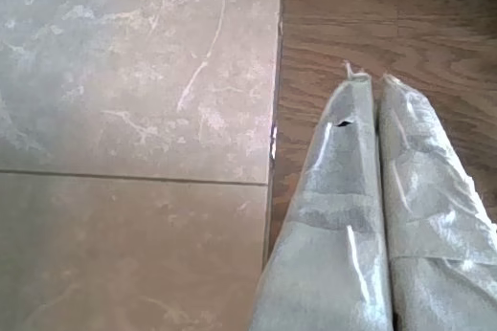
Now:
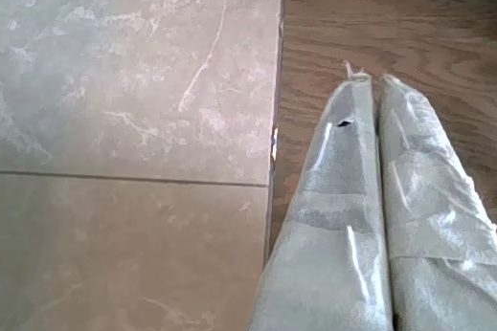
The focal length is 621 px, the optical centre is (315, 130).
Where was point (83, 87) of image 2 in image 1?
[82, 86]
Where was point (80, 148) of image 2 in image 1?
[79, 147]
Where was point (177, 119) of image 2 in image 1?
[176, 117]
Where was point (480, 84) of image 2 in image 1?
[479, 83]
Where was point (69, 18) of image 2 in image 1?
[68, 17]
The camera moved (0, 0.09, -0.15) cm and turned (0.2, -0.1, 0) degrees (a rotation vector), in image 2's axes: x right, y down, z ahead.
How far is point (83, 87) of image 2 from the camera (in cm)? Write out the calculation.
Match in image 1: (82, 86)
Lens distortion: small
Without the rotation = (82, 86) rotated by (-0.2, 0.1, 0) degrees = (83, 88)
Shift in y = 88 - 87 = 1 px, too small to triangulate
Depth ≈ 67.4 cm
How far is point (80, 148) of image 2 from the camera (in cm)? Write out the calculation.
Match in image 1: (79, 147)
Lens distortion: small
Without the rotation = (79, 147) rotated by (-0.2, 0.1, 0) degrees = (80, 149)
Shift in y = 149 - 148 = 1 px, too small to triangulate
Depth ≈ 66.0 cm
